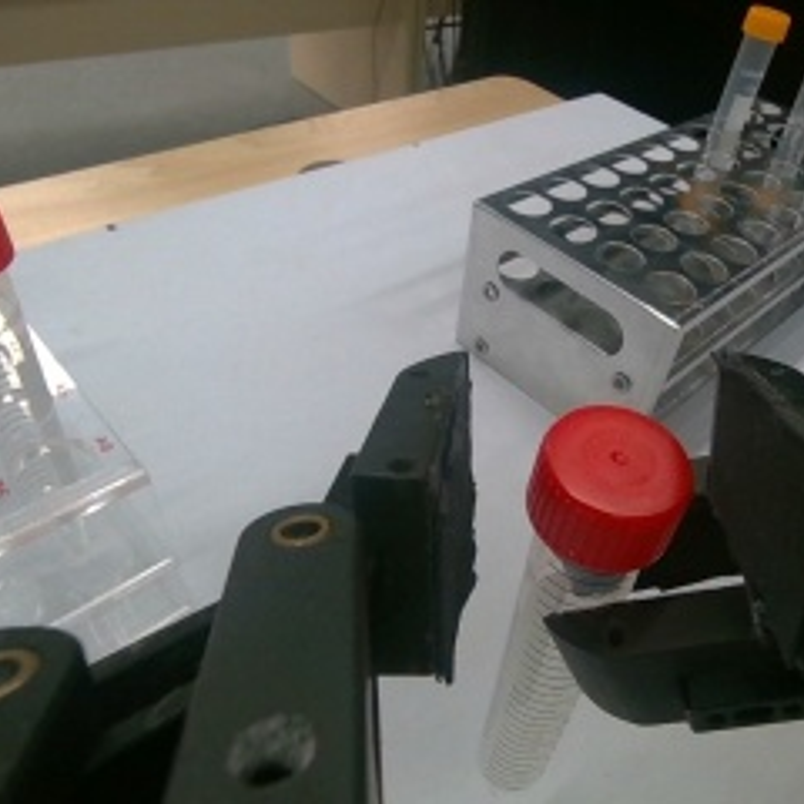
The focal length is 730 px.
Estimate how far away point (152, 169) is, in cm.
45.0
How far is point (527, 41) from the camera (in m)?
1.402
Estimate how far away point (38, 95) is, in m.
1.893
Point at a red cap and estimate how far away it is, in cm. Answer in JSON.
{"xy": [611, 480], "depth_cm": 9.2}
